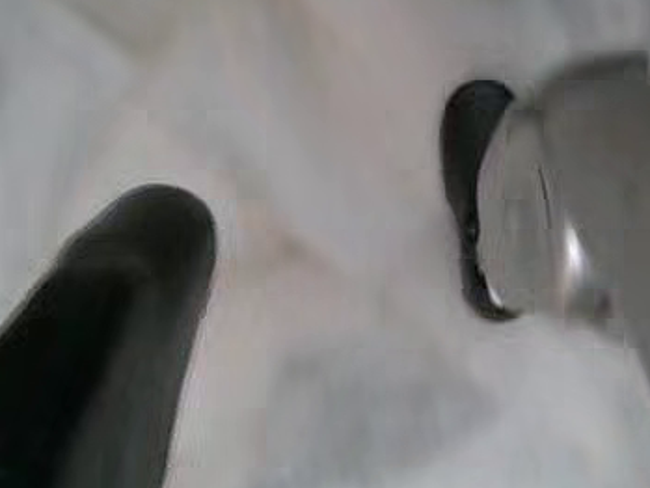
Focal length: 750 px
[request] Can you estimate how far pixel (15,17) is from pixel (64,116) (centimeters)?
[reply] 9.2 centimeters or so.
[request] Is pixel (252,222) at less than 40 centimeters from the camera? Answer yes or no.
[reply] No
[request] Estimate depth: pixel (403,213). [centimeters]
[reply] Its depth is about 62.5 centimeters.
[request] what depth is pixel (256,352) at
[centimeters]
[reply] About 65.0 centimeters.
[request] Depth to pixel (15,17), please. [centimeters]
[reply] Close to 63.6 centimeters.
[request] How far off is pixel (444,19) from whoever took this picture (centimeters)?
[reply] Roughly 60.0 centimeters.
